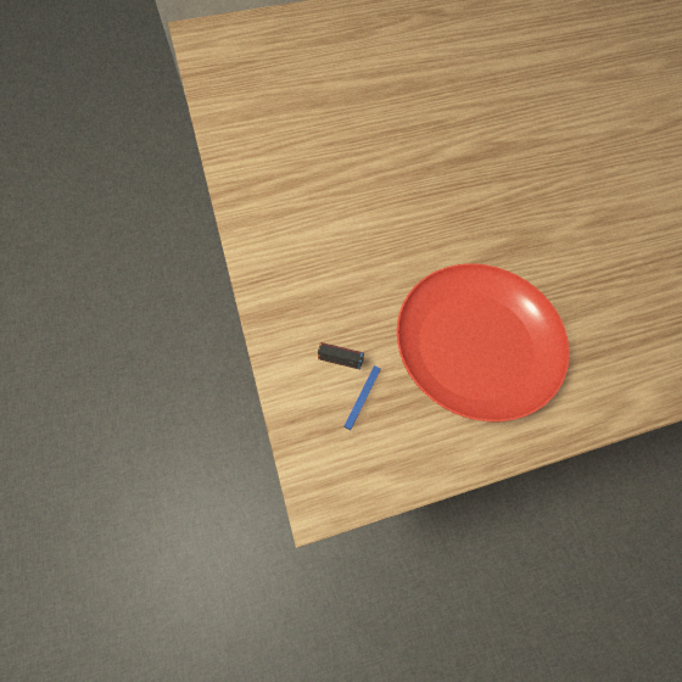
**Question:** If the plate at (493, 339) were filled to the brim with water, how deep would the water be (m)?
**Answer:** 0.027 m

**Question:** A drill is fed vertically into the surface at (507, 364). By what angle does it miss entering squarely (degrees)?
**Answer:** 0°

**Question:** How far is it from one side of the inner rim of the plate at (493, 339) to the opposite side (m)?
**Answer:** 0.217 m

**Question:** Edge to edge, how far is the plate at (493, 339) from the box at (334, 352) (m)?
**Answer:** 0.043 m

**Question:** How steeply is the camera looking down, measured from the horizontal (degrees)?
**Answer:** 66°

